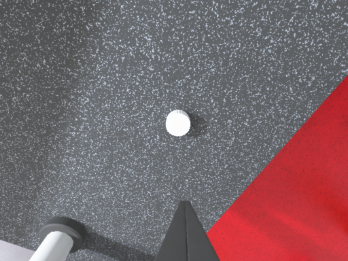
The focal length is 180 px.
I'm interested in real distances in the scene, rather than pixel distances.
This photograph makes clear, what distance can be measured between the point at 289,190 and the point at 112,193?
1506 millimetres

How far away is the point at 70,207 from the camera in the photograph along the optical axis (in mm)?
366

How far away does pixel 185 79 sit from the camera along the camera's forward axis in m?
0.261

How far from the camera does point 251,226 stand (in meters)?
1.572

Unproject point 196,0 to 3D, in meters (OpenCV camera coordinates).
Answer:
(0.028, -0.158, 0.223)

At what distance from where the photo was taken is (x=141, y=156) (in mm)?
314

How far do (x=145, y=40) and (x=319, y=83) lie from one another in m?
0.249

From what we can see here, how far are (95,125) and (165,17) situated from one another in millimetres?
187

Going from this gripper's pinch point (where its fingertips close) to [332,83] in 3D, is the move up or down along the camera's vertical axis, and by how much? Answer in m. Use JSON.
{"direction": "up", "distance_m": 0.119}

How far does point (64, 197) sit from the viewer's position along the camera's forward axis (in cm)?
35.6

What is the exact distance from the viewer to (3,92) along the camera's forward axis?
0.276 metres

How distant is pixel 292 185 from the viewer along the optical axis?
4.566ft

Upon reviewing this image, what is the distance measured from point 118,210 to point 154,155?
15.0 centimetres

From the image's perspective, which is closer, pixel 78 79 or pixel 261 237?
pixel 78 79

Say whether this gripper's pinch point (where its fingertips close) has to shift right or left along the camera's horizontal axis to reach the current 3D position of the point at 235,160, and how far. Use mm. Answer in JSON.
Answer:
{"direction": "right", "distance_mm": 98}

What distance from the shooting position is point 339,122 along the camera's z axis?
3.878ft

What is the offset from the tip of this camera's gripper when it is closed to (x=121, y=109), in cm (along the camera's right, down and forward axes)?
(-8.9, -8.5, 14.6)

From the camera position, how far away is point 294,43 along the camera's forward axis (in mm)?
238

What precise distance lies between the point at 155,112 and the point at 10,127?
0.242m

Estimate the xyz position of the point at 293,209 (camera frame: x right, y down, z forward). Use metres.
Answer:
(0.973, 0.642, 1.485)

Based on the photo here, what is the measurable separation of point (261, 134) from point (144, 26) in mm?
234

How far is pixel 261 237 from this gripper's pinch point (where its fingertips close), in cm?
190.2

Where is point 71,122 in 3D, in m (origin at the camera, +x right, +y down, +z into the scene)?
(-0.163, -0.012, 0.292)

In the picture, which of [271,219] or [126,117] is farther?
[271,219]
